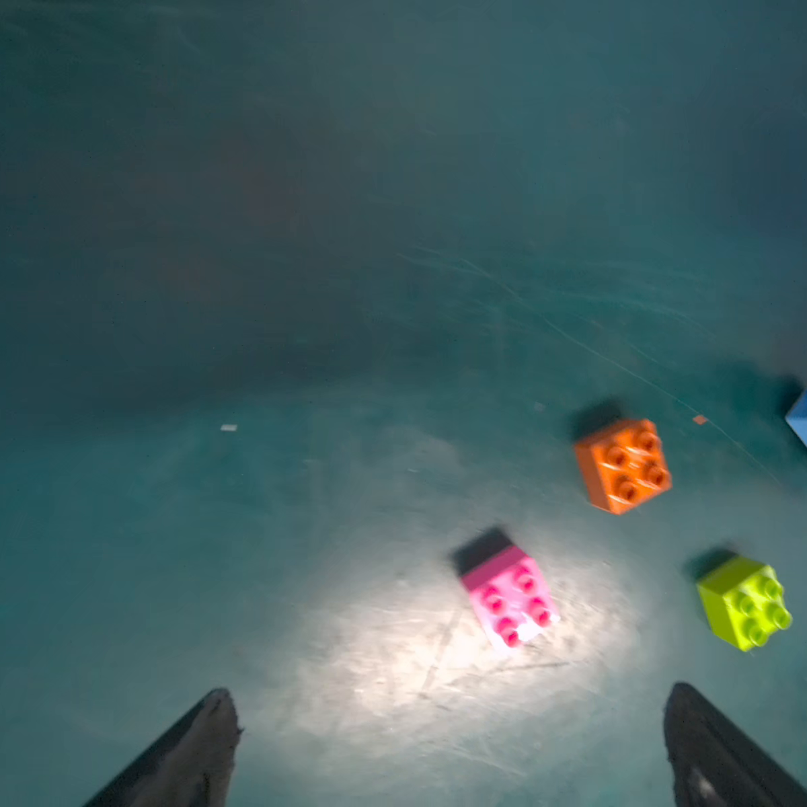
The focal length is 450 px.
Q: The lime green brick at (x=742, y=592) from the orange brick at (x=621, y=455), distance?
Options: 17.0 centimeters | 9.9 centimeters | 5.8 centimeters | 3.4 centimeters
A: 9.9 centimeters
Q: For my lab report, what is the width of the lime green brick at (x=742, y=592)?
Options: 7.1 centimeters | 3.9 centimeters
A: 3.9 centimeters
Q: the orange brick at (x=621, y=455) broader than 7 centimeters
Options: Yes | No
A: No
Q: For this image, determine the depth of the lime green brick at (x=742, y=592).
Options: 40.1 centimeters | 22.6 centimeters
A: 22.6 centimeters
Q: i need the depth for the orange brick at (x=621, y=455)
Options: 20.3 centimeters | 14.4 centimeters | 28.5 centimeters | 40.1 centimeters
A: 20.3 centimeters
